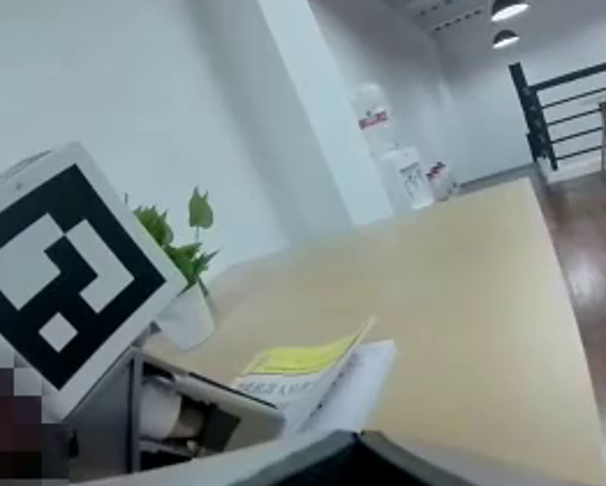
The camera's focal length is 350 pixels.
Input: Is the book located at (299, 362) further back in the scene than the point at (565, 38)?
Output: no
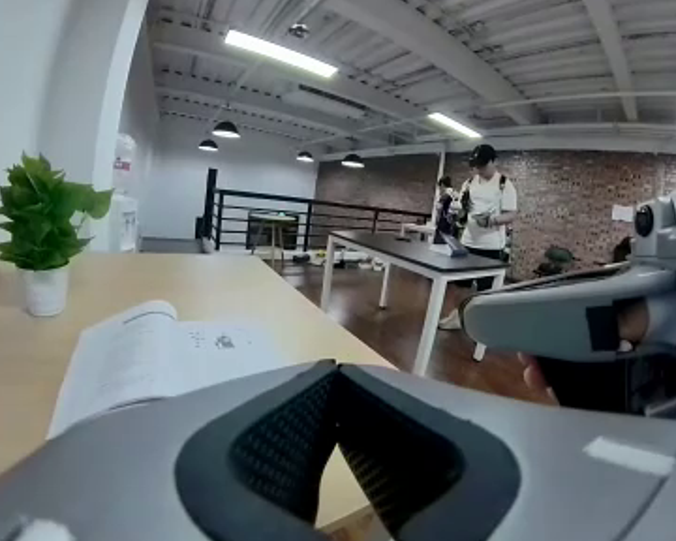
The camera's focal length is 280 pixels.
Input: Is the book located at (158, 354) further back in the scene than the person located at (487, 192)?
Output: no
